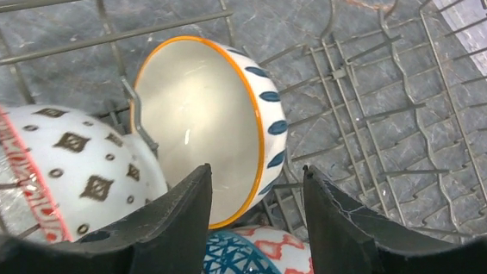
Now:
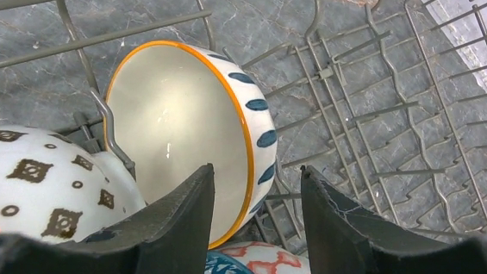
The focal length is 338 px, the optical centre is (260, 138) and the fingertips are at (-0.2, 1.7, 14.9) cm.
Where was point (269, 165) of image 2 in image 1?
[278, 152]
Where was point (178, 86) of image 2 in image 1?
[199, 79]
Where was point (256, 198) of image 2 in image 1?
[264, 181]
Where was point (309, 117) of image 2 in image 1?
[320, 114]
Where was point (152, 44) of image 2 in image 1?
[177, 39]
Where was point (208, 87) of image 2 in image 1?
[226, 80]
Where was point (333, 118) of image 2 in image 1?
[343, 117]
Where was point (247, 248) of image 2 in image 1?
[256, 230]
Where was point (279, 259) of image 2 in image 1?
[284, 241]
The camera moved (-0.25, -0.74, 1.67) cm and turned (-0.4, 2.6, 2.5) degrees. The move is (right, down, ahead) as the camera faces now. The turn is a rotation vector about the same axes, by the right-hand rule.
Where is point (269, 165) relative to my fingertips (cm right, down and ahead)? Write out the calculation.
In image 1: (278, 152)
Lens distortion: small
With the camera's turn undone = (278, 152) rotated by (0.4, -2.6, -2.5) degrees = (263, 149)
Shift in y = 149 - 165 = -16 px
Pixels from centre = 149 - 138 = 11 px
Depth = (focal length * move down - pixels from centre * move ahead) / shift = (338 * (-0.74) - 11 * 1.67) / (-16) = (-250.12 - 18.37) / (-16) = -268.49 / (-16) = 16.8 cm
Right of the camera = (x - centre x) * depth / focal length = (269 - 260) * 16.8 / 338 = 0.4 cm
Down from the camera = (y - centre y) * depth / focal length = (165 - 138) * 16.8 / 338 = 1.3 cm
Offset = (right, down, depth) - fingertips = (0.4, 1.3, 16.8) - (-0.2, 1.7, 14.9) = (0.6, -0.4, 1.9) cm
Between the fingers? maybe
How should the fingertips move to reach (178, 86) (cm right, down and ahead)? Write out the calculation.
In image 1: (199, 79)
Lens distortion: small
With the camera's turn undone = (199, 79) rotated by (0.4, -2.6, -2.5) degrees = (180, 79)
Shift in y = 79 - 86 = -7 px, too small to triangulate
Depth ~ 17.9 cm
Right of the camera = (x - centre x) * depth / focal length = (178 - 260) * 17.9 / 338 = -4.3 cm
Down from the camera = (y - centre y) * depth / focal length = (86 - 138) * 17.9 / 338 = -2.8 cm
Offset = (right, down, depth) - fingertips = (-4.3, -2.8, 17.9) - (-0.2, 1.7, 14.9) = (-4.1, -4.5, 3.0) cm
Between the fingers? no
